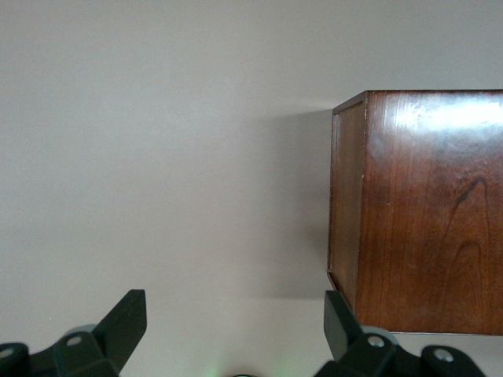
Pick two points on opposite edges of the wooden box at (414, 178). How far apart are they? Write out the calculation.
Real size ≈ 33.9 cm
Edge pixels: (414, 90), (414, 331)
Size in pixels = 331 - 90 = 241 px
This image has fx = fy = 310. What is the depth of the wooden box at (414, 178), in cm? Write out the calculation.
Depth = focal length * real size / size in pixels = 310 * 33.9 / 241 = 43.6 cm
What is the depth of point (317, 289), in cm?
65.8
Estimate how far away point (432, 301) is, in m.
0.43
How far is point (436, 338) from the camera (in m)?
0.66
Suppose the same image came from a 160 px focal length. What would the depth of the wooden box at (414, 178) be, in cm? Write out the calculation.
Depth = focal length * real size / size in pixels = 160 * 33.9 / 241 = 22.5 cm
